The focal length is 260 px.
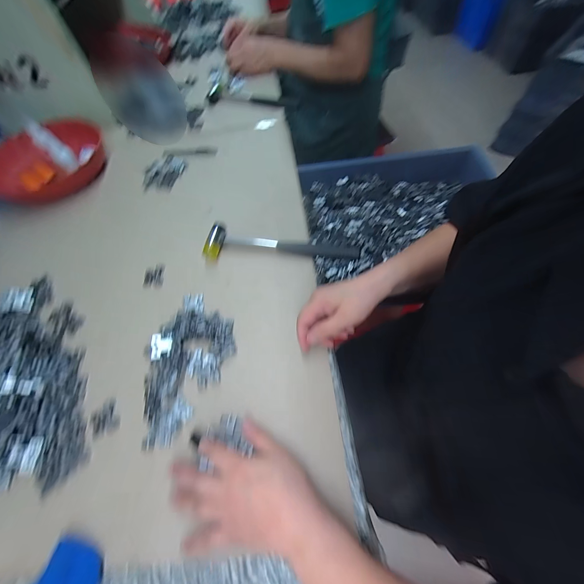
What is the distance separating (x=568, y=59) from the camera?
4.030ft

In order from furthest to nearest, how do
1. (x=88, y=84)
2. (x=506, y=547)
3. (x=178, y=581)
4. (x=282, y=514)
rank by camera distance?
(x=88, y=84), (x=178, y=581), (x=282, y=514), (x=506, y=547)

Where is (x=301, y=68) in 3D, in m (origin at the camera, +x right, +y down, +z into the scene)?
(0.026, -0.602, 0.688)

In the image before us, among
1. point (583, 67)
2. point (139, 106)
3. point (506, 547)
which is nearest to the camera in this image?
point (506, 547)

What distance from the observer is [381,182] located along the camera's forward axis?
0.749m

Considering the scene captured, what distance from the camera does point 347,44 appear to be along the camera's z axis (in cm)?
62.0

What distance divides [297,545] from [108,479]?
23.4 cm

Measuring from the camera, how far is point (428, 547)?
1.162 ft

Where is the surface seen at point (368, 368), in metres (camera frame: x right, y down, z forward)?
(0.115, 0.114, 0.381)

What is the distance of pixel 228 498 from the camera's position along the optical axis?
0.780ft

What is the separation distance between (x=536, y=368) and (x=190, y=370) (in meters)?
0.337

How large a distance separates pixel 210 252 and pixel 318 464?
1.079ft

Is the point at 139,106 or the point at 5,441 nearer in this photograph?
the point at 5,441

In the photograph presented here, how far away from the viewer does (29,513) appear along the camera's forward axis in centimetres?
28.3

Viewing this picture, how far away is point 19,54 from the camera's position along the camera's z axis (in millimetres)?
558

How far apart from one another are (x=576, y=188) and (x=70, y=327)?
0.575 metres

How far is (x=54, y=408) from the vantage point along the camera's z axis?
0.323 m

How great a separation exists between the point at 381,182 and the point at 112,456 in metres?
0.830

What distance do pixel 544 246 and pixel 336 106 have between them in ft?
2.603

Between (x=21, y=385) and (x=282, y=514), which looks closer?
(x=282, y=514)

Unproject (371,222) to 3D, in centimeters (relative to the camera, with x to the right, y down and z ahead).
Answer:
(22.3, -19.5, 71.5)

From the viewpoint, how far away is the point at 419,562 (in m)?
0.347

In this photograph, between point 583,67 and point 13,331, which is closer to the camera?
point 13,331
